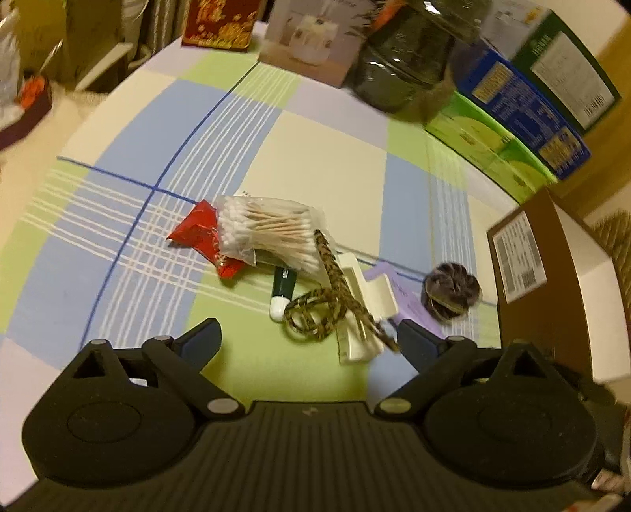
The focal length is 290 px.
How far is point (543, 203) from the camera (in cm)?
26.9
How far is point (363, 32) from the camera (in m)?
0.311
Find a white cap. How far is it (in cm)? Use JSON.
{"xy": [279, 309], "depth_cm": 20.8}
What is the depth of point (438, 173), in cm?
38.5
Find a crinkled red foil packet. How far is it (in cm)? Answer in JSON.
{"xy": [199, 232], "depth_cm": 20.7}
